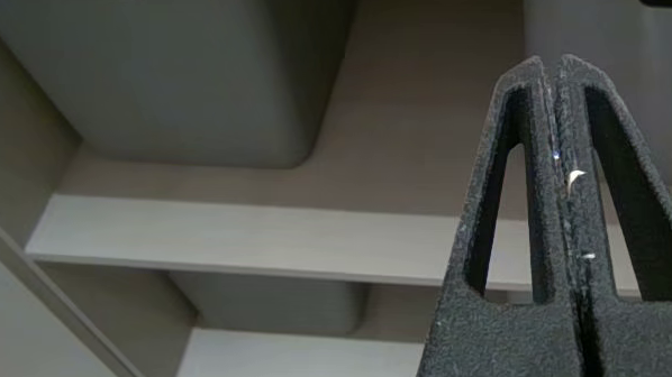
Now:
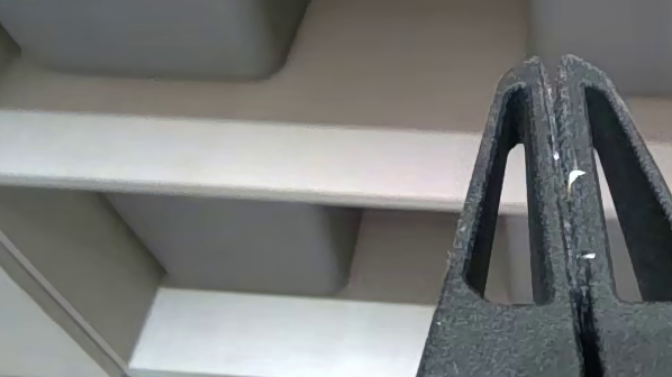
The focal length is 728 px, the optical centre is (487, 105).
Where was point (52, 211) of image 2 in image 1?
[107, 274]
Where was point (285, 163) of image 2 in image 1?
[317, 245]
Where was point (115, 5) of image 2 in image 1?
[171, 112]
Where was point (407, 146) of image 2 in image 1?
[421, 230]
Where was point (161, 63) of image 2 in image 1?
[207, 155]
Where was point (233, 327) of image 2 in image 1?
[260, 365]
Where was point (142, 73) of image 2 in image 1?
[190, 162]
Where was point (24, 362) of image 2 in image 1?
out of view
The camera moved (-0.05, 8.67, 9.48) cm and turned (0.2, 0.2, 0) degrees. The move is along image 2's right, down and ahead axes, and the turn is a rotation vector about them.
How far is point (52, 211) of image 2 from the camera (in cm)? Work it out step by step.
Same point in image 1: (107, 274)
Lens distortion: small
With the camera's turn undone = (107, 274) rotated by (-0.2, -0.2, 0) degrees = (103, 277)
Disparity in y = 277 − 211 = 66 px
Pixels from centre = 277 − 105 = 172 px
Depth = (focal length × move down − pixels from centre × move ahead) / disparity = (728 × 8.67 − 172 × 9.48) / 66 = (6311.76 − 1630.56) / 66 = 4681.2 / 66 = 70.9 cm
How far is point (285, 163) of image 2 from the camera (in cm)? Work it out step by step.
Same point in image 1: (317, 245)
Lens distortion: small
With the camera's turn undone = (317, 245) rotated by (-0.2, -0.2, 0) degrees = (314, 248)
Disparity in y = 248 − 163 = 85 px
Pixels from centre = 248 − 105 = 143 px
Depth = (focal length × move down − pixels from centre × move ahead) / disparity = (728 × 8.67 − 143 × 9.48) / 85 = (6311.76 − 1355.64) / 85 = 4956.12 / 85 = 58.3 cm
